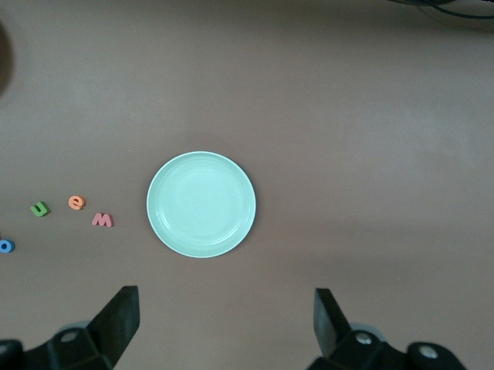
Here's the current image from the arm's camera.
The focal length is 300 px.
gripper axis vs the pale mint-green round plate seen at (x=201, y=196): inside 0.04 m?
No

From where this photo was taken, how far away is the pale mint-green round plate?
0.567 m

